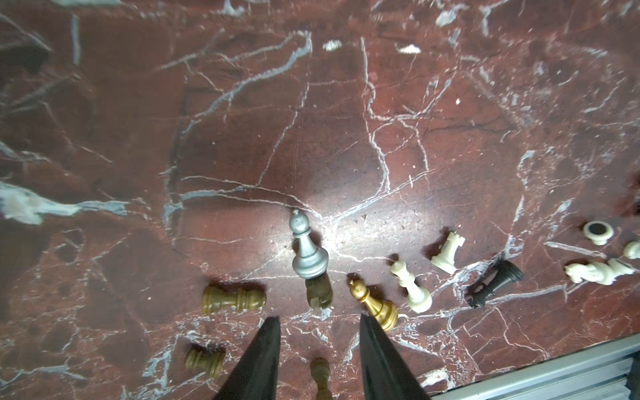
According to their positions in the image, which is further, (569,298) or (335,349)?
(569,298)

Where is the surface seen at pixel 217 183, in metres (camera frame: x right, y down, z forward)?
(-0.065, -0.010, 0.144)

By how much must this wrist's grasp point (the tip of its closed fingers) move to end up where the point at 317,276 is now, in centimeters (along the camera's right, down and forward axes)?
(-0.1, -0.3, 5.1)

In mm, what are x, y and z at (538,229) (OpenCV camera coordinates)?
(190, 25, 194)

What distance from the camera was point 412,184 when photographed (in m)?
0.165

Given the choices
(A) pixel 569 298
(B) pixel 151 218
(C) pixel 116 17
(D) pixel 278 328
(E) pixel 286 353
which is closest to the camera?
(D) pixel 278 328

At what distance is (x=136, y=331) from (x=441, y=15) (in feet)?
0.944

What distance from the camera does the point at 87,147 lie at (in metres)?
0.128

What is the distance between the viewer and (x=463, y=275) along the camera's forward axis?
0.195 m

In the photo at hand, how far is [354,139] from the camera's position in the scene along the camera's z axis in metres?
0.150

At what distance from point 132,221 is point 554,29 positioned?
0.303 m

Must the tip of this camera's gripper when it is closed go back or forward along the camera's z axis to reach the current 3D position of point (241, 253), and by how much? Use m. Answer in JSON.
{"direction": "forward", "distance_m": 0.064}

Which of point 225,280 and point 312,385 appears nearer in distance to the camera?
point 225,280

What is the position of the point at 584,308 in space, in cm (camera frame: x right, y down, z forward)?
(27.3, 10.5, 22.9)

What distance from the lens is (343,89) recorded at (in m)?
0.141

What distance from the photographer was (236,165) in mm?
143

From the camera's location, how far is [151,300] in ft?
0.519

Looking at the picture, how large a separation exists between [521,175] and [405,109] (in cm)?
11.3

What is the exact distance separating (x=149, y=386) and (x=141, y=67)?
217 mm

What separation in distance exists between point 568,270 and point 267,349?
11.11 inches

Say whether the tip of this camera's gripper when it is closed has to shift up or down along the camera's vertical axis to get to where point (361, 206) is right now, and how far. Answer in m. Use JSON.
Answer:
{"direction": "up", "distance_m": 0.045}

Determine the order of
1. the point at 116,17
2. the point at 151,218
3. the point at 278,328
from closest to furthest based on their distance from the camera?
1. the point at 278,328
2. the point at 116,17
3. the point at 151,218

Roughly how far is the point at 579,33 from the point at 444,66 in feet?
0.330

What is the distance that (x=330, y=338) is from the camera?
0.627ft

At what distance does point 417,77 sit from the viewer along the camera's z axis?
145 millimetres

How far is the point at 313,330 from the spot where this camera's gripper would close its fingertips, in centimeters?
10.5
